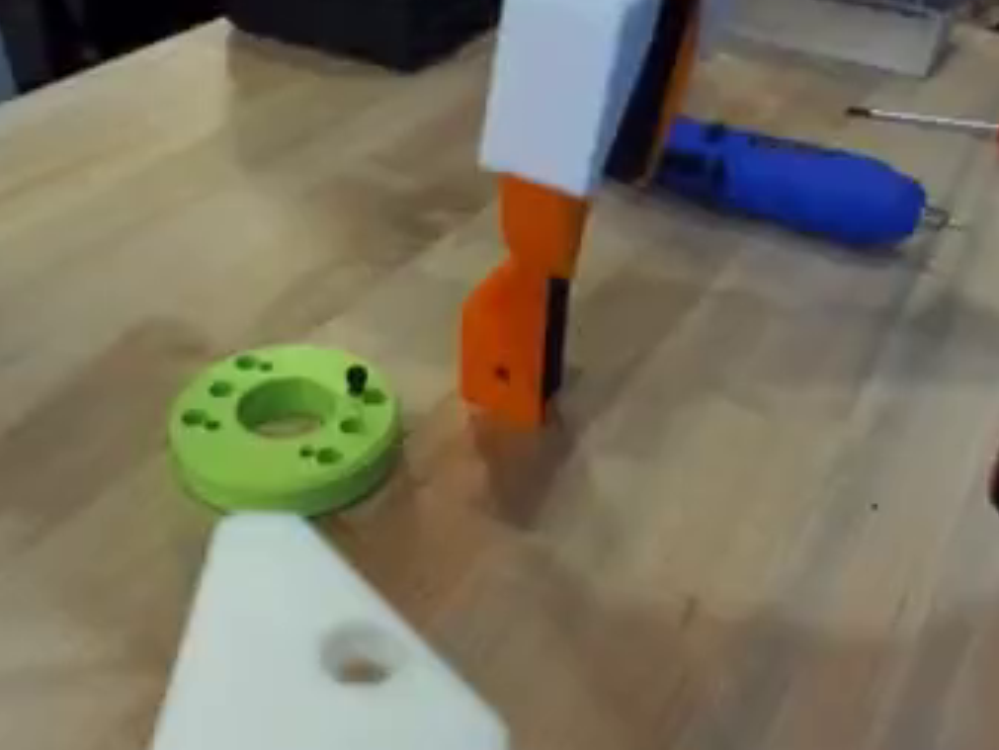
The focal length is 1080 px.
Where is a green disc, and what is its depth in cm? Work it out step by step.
Pixel: (283, 425)
Edges: (170, 431), (401, 431)
Size in pixels = 401 − 170 = 231 px
Physical size ≈ 8.7 cm
Distance from the camera = focal length × physical size / size in pixels = 1080 × 8.7 / 231 = 40.7 cm
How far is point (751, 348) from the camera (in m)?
0.504
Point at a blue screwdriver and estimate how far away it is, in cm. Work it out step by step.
Pixel: (816, 191)
Edges: (791, 226), (812, 146)
Size in pixels = √((812 − 791)² + (226 − 146)²) = 83 px
Physical size ≈ 4.3 cm
Distance from the camera = focal length × physical size / size in pixels = 1080 × 4.3 / 83 = 56.0 cm
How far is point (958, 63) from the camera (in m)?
0.819
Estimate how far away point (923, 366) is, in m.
0.498
